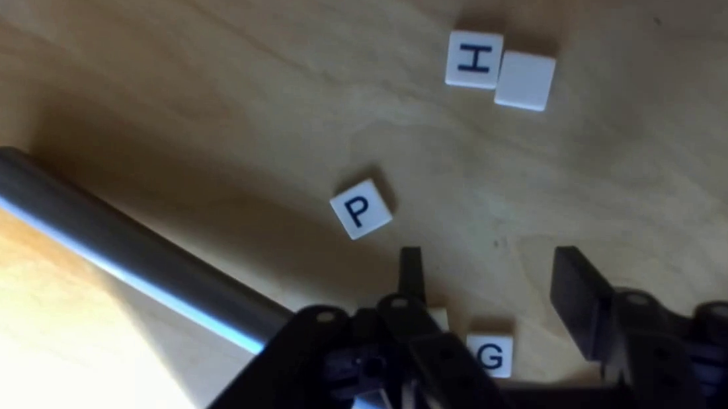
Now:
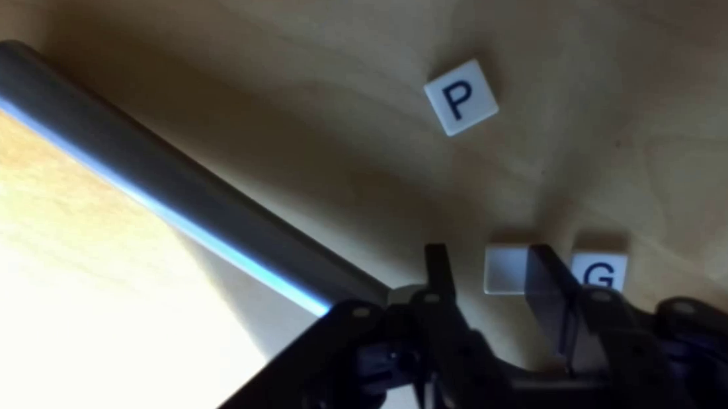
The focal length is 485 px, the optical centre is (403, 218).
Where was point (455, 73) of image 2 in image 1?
[354, 190]
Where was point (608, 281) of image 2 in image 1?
[498, 359]
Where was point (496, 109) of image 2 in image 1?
[390, 218]
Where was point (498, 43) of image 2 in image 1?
[389, 165]
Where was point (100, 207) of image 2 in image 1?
[67, 300]
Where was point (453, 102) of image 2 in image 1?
[354, 213]
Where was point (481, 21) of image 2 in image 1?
[373, 148]
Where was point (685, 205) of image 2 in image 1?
hidden
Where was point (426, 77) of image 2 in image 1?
[332, 193]
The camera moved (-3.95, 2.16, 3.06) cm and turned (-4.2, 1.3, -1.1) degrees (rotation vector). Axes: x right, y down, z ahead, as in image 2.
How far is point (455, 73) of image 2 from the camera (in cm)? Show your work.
In image 1: (354, 190)
Lens distortion: small
Without the rotation = (354, 190) rotated by (4.2, -1.3, 1.1) degrees = (343, 153)
Disparity in x = 343 - 455 = -112 px
Pixels from centre = 343 - 403 = -60 px
Depth = (focal length * move right - pixels from centre * move ahead) / disparity = (485 * (-3.95) - (-60) * 3.06) / (-112) = (-1915.75 - (-183.6)) / (-112) = -1732.15 / (-112) = 15.5 cm
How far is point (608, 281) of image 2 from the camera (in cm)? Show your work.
In image 1: (498, 359)
Lens distortion: small
Without the rotation = (498, 359) rotated by (4.2, -1.3, 1.1) degrees = (483, 322)
Disparity in x = 483 - 608 = -125 px
Pixels from centre = 483 - 403 = 80 px
Depth = (focal length * move right - pixels from centre * move ahead) / disparity = (485 * (-3.95) - 80 * 3.06) / (-125) = (-1915.75 - 244.8) / (-125) = -2160.55 / (-125) = 17.3 cm
